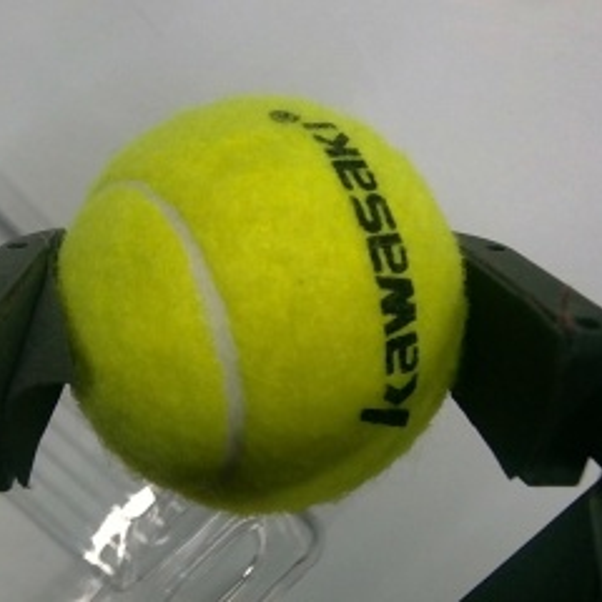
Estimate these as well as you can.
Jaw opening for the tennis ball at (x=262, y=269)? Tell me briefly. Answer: The tennis ball at (x=262, y=269) has a width of 53 millimetres.
